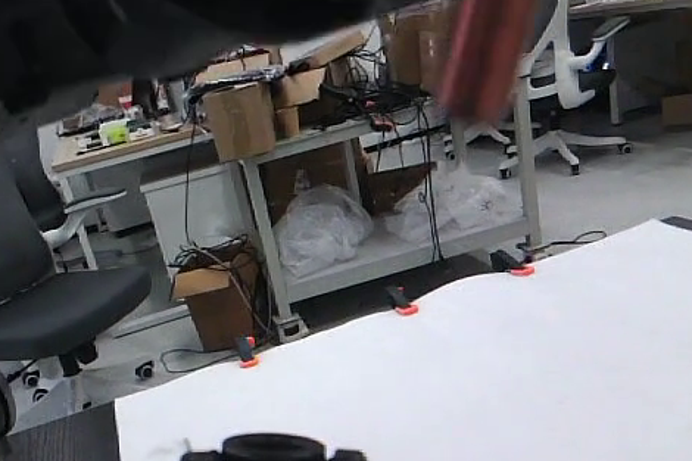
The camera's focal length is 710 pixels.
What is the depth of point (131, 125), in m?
2.97
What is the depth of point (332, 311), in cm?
256.8
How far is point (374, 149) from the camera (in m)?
2.87
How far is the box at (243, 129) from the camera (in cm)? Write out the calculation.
True span ≈ 20.4 cm
Edge pixels: (234, 87), (250, 156)
Span in pixels = √((250 − 234)² + (156 − 87)²) = 71 px
Depth = focal length × true span / span in pixels = 710 × 20.4 / 71 = 204.0 cm
